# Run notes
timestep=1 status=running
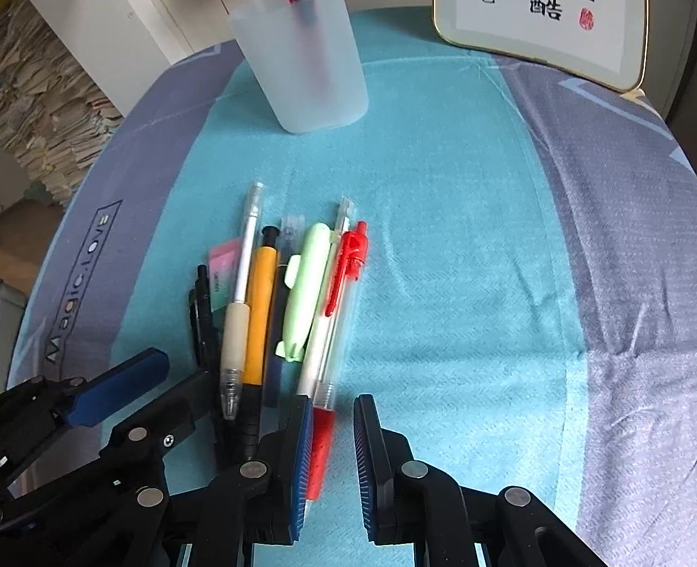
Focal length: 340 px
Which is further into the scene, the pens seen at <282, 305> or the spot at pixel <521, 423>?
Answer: pens seen at <282, 305>
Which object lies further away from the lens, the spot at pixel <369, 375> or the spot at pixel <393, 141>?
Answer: spot at pixel <393, 141>
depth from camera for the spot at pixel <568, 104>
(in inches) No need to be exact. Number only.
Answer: 7
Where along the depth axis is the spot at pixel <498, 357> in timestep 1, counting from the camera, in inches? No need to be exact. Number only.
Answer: 5
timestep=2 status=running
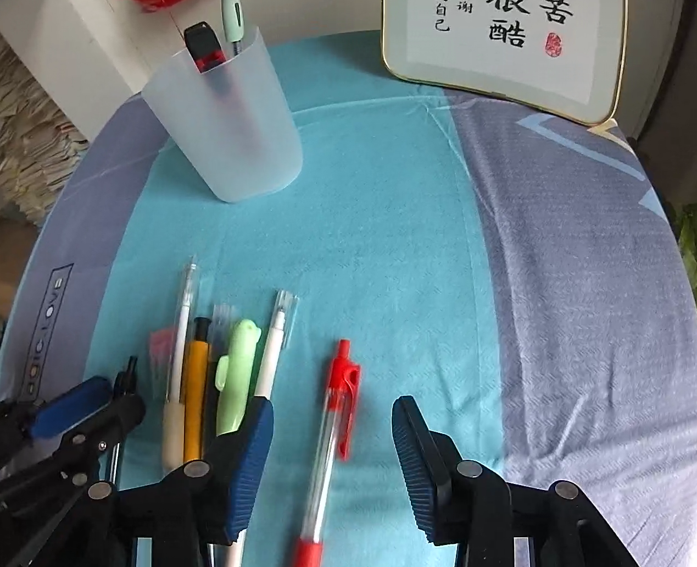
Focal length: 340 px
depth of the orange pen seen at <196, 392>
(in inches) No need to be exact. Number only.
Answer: 6
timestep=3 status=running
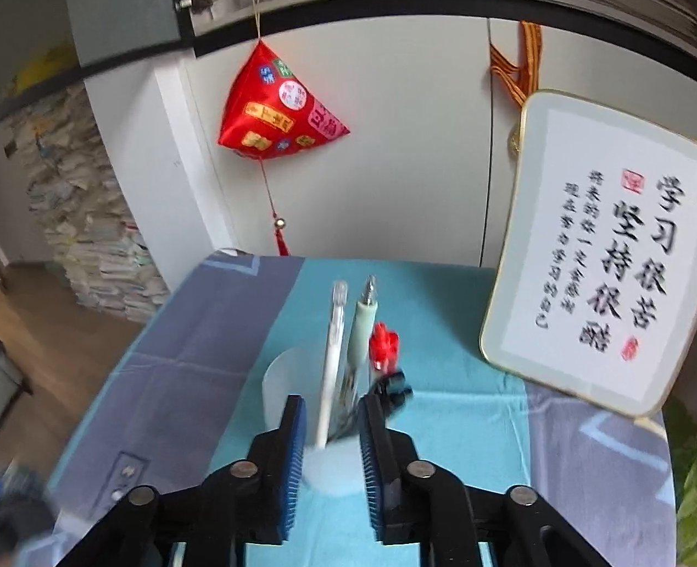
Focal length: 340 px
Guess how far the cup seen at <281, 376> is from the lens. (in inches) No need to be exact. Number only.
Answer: 7
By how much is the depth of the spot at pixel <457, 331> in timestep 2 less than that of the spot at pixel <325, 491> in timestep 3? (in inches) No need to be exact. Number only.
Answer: 2
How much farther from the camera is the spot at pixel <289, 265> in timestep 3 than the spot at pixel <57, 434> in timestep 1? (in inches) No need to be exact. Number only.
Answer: 13
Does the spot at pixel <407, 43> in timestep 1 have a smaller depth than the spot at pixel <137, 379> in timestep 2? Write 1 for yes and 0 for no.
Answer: 0
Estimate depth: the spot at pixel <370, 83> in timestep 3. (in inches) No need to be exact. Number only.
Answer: 18
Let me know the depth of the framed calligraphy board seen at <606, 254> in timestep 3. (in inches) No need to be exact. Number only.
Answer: 8
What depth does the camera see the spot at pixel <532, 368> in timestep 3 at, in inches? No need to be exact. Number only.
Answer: 10
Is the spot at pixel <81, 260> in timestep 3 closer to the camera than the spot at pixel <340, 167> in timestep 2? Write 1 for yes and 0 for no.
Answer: 0
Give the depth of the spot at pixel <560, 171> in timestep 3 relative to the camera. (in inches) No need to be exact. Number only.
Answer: 9
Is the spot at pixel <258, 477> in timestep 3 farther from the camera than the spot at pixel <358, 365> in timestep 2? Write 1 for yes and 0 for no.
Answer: 0
